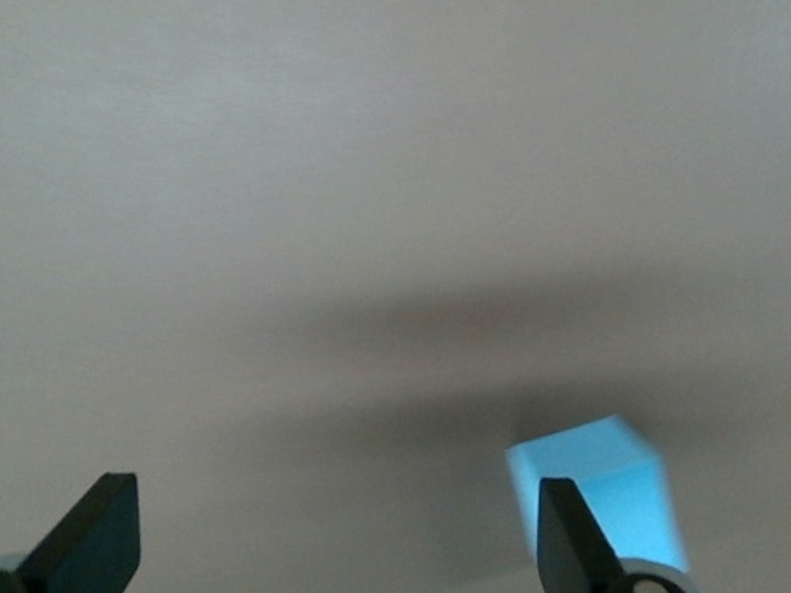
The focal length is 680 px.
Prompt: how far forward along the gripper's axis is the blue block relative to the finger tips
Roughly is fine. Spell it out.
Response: seven inches

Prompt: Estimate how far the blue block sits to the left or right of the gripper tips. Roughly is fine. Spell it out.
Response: right: five inches

